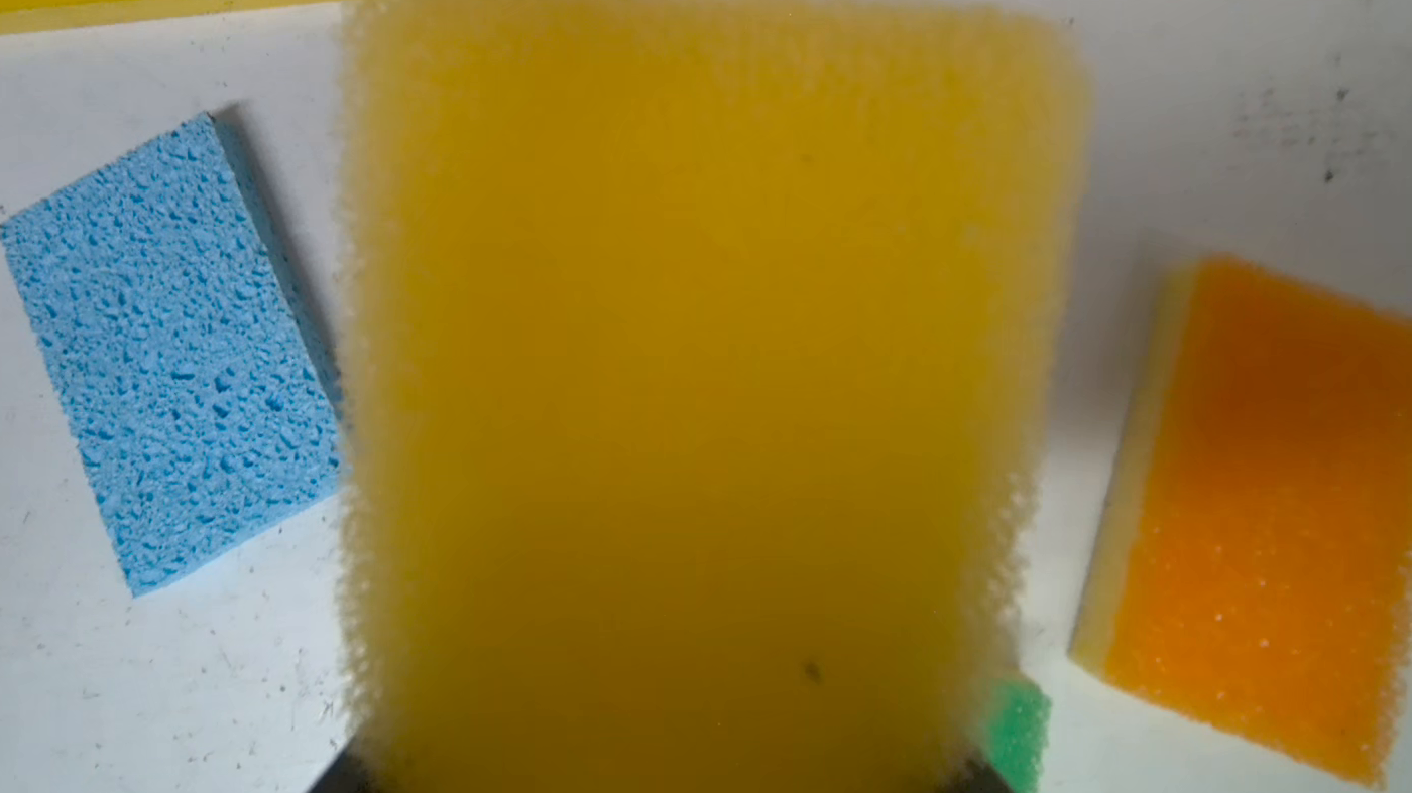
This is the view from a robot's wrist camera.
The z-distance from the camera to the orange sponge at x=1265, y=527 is 0.179 meters.
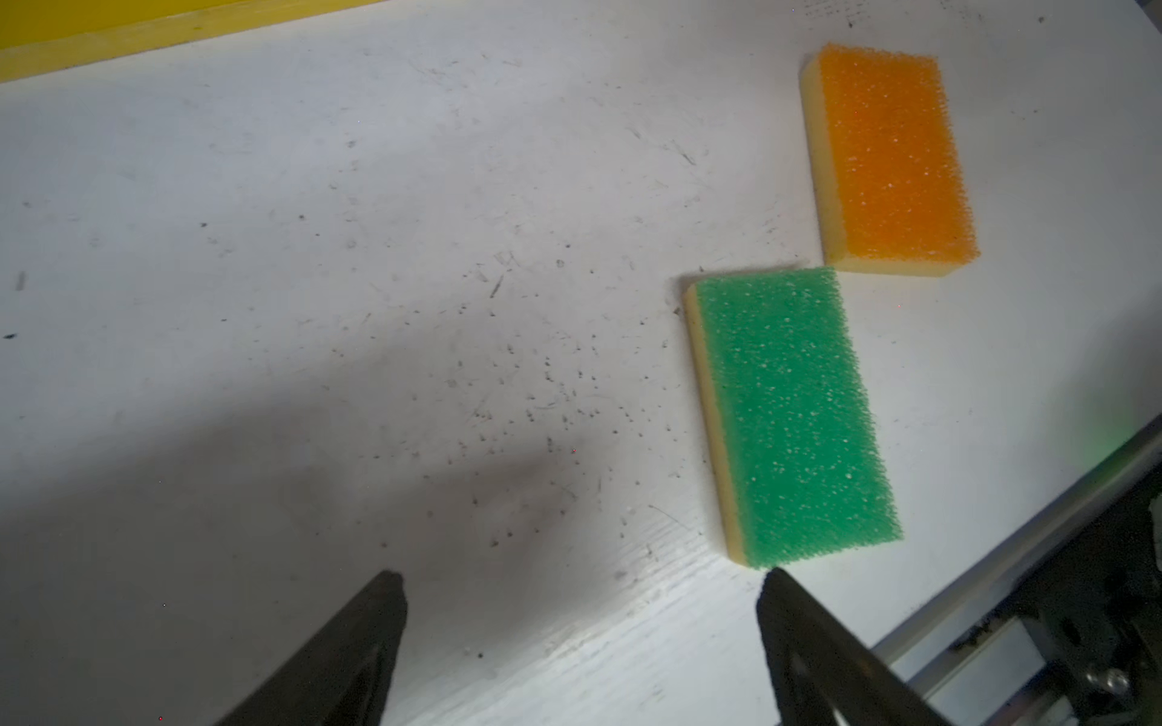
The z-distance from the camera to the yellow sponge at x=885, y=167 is 0.207 meters.
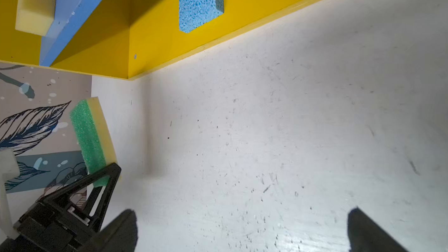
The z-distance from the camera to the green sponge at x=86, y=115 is 0.288 meters.
